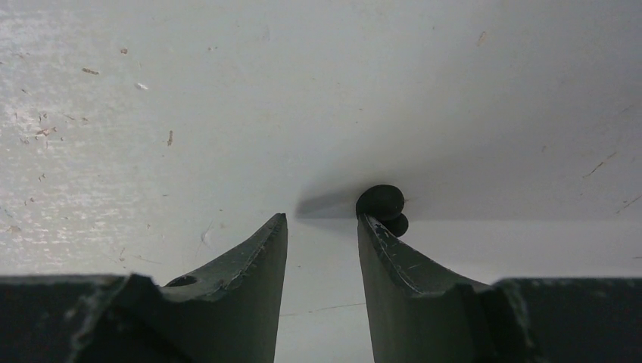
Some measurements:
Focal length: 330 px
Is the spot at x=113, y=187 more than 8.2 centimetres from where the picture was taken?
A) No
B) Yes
B)
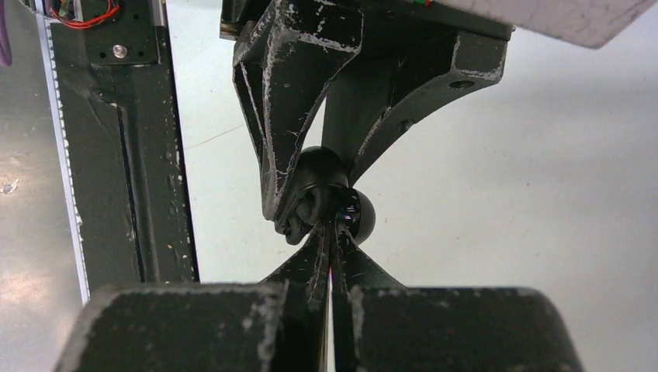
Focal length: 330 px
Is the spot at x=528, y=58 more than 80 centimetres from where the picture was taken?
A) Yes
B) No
B)
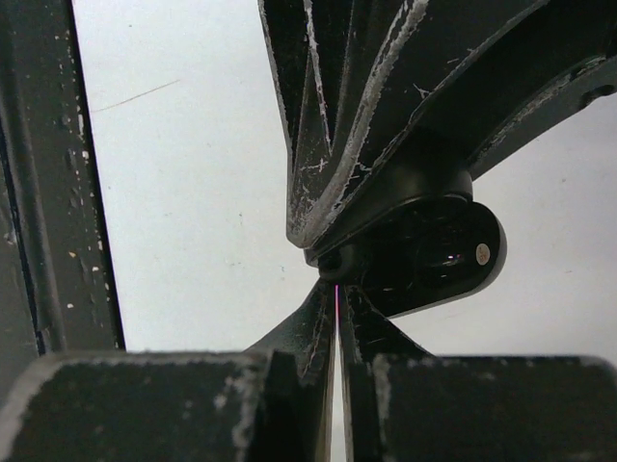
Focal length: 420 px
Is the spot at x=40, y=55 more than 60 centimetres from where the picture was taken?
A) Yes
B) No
B)
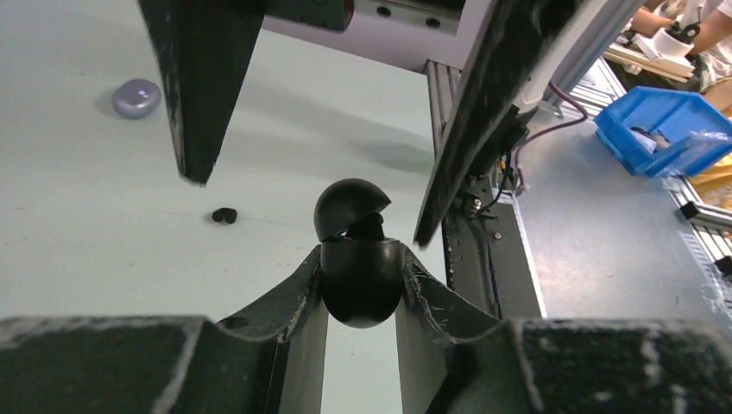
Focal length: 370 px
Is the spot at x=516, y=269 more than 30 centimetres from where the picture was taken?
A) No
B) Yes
B)
